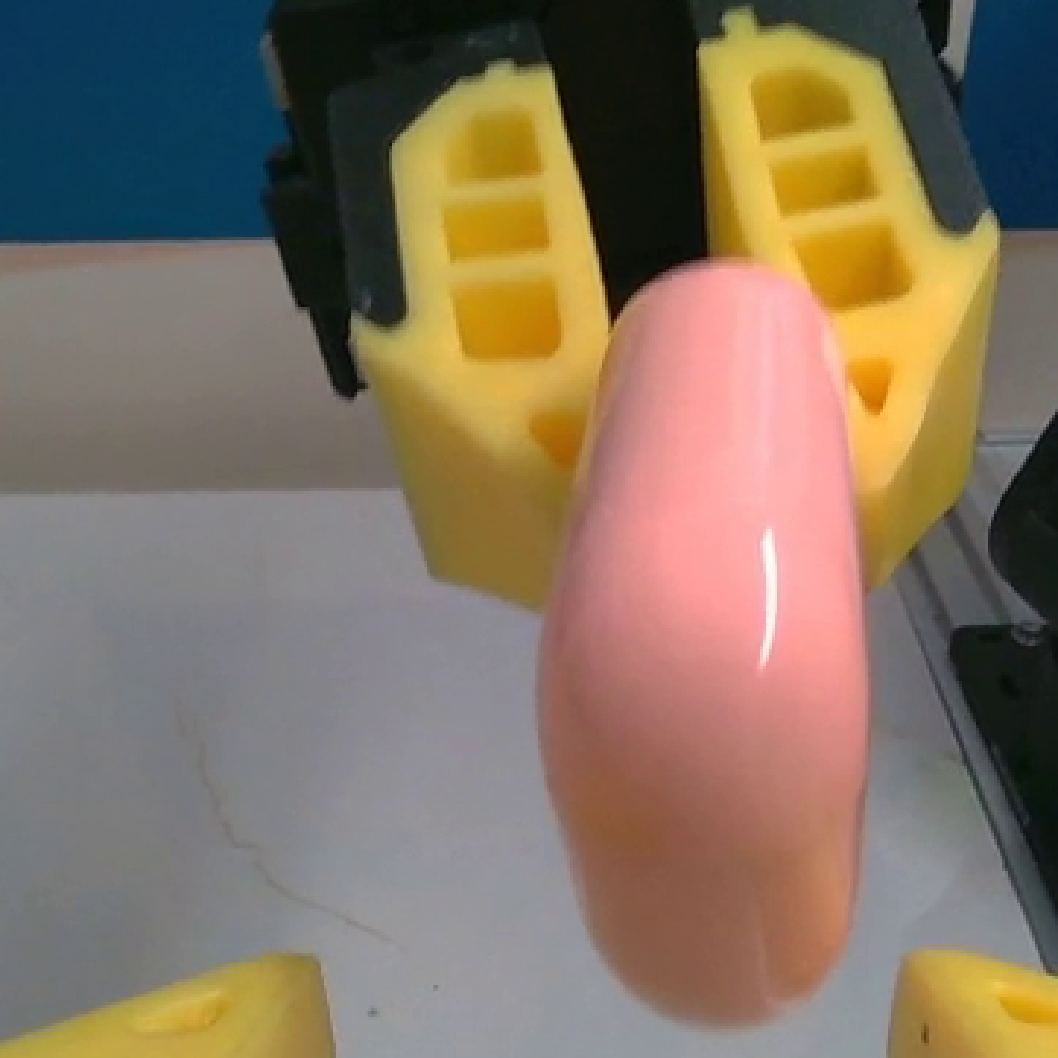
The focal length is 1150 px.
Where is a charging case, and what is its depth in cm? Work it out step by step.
Location: (708, 647)
Endpoints: (542, 642), (866, 642)
Span in pixels = 866 - 542 = 324 px
Actual span ~ 2.0 cm
Distance from the camera = focal length * actual span / span in pixels = 1150 * 2.0 / 324 = 7.1 cm
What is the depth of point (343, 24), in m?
0.142
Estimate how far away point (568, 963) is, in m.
0.387
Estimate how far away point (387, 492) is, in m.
0.651
